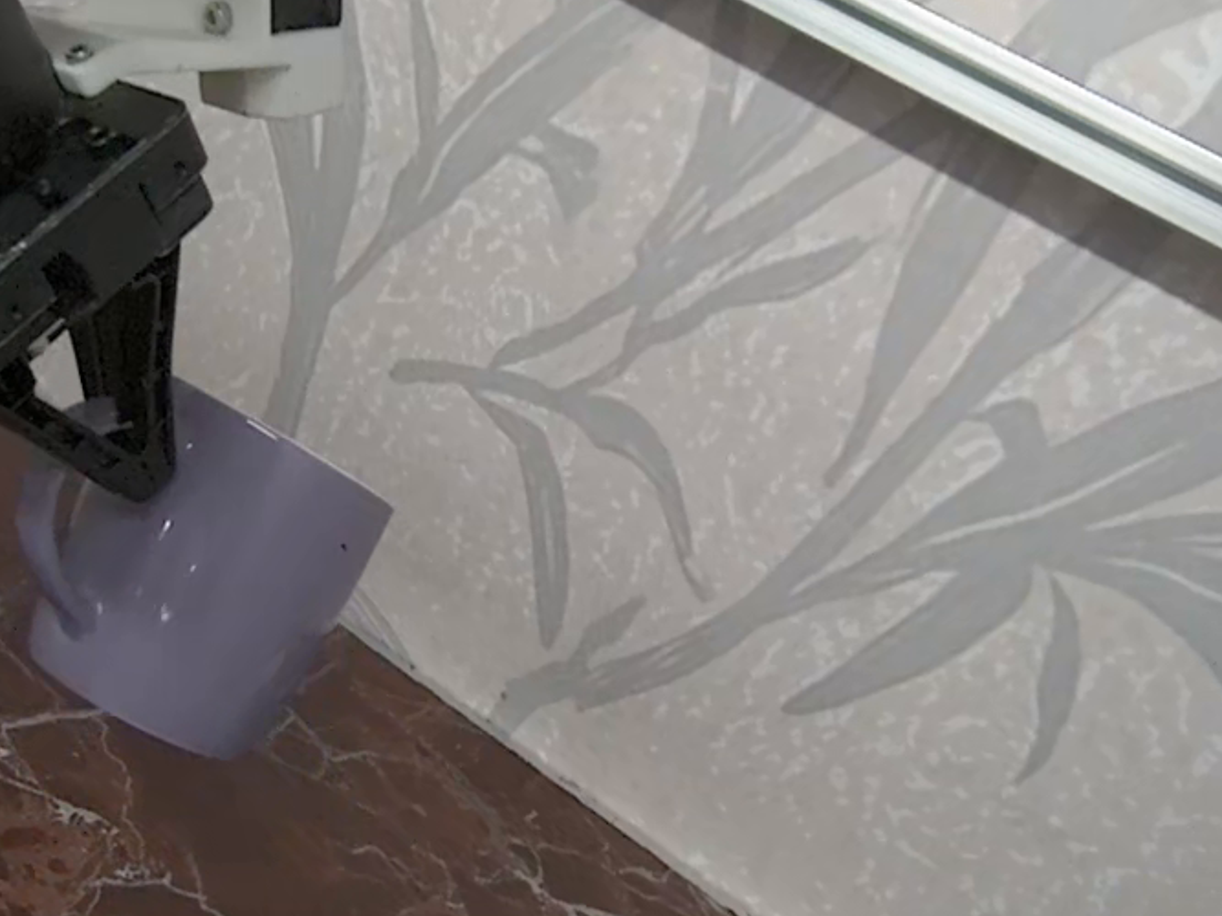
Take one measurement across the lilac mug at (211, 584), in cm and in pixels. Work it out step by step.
True size ~ 9.3 cm
Edge pixels: (23, 480), (328, 649)
Size in pixels = sqrt((328 - 23)**2 + (649 - 480)**2) = 349 px
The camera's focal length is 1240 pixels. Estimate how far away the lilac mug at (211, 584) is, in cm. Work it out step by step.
Distance from the camera = focal length * true size / size in pixels = 1240 * 9.3 / 349 = 33.0 cm
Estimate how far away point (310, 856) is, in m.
0.543
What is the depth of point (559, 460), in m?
0.680
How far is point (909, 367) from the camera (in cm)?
59.6
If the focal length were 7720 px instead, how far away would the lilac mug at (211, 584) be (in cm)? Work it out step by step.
Distance from the camera = focal length * true size / size in pixels = 7720 * 9.3 / 349 = 205.7 cm
